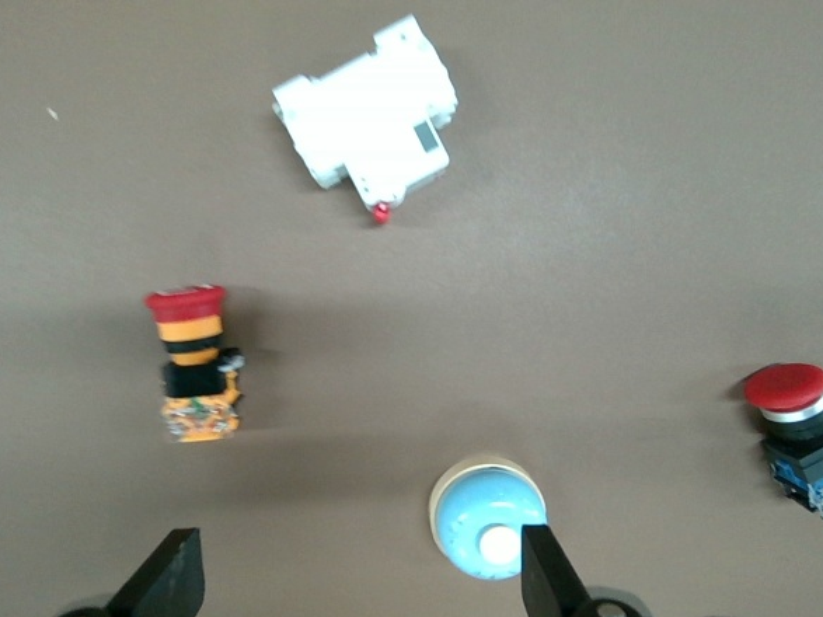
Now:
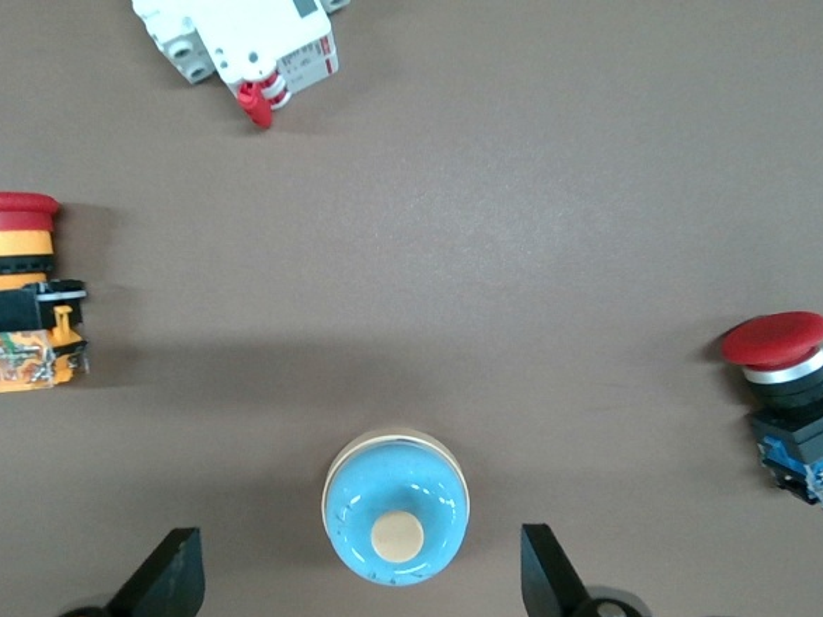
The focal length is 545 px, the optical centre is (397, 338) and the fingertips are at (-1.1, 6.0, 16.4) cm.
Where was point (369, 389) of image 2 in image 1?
[464, 426]
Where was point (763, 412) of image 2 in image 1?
[775, 441]
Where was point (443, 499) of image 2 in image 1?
[527, 513]
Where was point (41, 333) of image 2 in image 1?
[220, 396]
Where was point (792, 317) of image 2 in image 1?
[801, 370]
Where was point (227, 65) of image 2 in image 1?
[368, 190]
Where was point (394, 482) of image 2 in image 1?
[490, 502]
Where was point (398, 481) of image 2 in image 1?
[493, 501]
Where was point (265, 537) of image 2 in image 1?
[385, 544]
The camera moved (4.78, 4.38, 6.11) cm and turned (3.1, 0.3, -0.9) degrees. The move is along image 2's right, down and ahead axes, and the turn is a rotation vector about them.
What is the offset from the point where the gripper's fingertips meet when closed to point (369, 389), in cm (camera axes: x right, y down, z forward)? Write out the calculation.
In image 1: (464, 426)
Lens distortion: small
Without the rotation = (464, 426) rotated by (-3.1, -0.3, 0.9) degrees = (460, 458)
Disparity in x = 460 − 369 = 91 px
Pixels from centre = 460 − 397 = 63 px
Depth = (focal length × move right − pixels from centre × move ahead) / disparity = (545 × 4.78 − 63 × 6.11) / 91 = (2605.1 − 384.93) / 91 = 2220.17 / 91 = 24.4 cm
Right of the camera = (x − centre x) × depth / focal length = (369 − 397) × 24.4 / 545 = -1.3 cm
Down from the camera = (y − centre y) × depth / focal length = (389 − 338) × 24.4 / 545 = 2.3 cm
From the fingertips = (right, down, depth) − fingertips = (-1.3, 2.3, 24.4) − (-1.1, 6.0, 16.4) = (-0.2, -3.7, 8.0) cm
Would the fingertips close on that exact spot? no
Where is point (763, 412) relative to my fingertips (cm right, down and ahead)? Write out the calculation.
In image 1: (775, 441)
Lens distortion: small
Without the rotation = (775, 441) rotated by (-3.1, -0.3, 0.9) degrees = (773, 477)
Disparity in y = 477 − 412 = 65 px
Pixels from centre = 477 − 338 = 139 px
Depth = (focal length × move down − pixels from centre × move ahead) / disparity = (545 × 4.38 − 139 × 6.11) / 65 = (2387.1 − 849.29) / 65 = 1537.81 / 65 = 23.7 cm
Right of the camera ≈ 16.2 cm
Down from the camera ≈ 3.3 cm
From the fingertips = (right, down, depth) − fingertips = (16.2, 3.3, 23.7) − (-1.1, 6.0, 16.4) = (17.3, -2.7, 7.3) cm
Would the fingertips close on that exact spot? no
